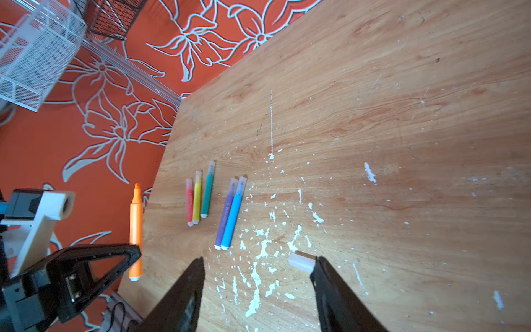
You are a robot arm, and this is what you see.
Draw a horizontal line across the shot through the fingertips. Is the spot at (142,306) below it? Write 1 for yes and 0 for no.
1

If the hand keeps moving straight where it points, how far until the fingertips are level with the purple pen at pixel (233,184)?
27.7 cm

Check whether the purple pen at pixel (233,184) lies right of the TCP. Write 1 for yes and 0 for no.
0

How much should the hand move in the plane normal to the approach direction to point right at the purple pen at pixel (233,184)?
left: 5.3 cm, then down: 13.8 cm

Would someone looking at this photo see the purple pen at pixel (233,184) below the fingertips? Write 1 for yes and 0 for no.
0

